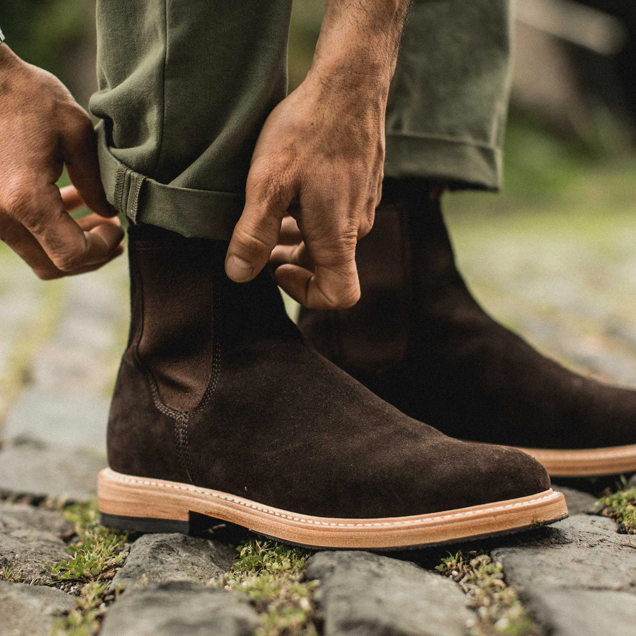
Seen from the camera, the pant cuff located at (166, 201) lies at a depth of 64.8 cm.
The distance between the lens and the brown suede chelsea boot located at (280, 426) is 67.6 cm.
In this image, the depth of the leather midsole located at (320, 529) is roughly 63.9 cm.
In camera coordinates, the surface at (362, 2) has a depth of 62.3 cm.
The camera is separated from the surface at (37, 163) by 67.2 cm.
The surface at (183, 113) has a depth from the camera of 63.8 cm.
